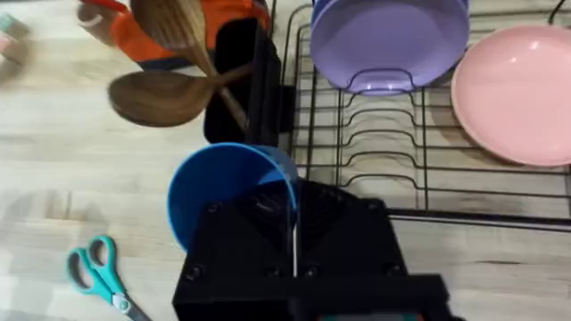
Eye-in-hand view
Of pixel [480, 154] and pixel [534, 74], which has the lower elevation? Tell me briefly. Pixel [480, 154] is lower.
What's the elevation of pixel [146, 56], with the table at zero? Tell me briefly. It's 1.4 inches up.
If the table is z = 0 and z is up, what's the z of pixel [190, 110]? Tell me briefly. Its height is 7.3 inches.
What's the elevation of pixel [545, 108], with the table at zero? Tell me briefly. Its height is 1.0 inches.
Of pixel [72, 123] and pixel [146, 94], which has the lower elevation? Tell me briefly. It's pixel [72, 123].
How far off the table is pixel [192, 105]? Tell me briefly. Its height is 7.1 inches.
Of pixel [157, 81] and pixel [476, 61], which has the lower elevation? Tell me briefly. It's pixel [476, 61].
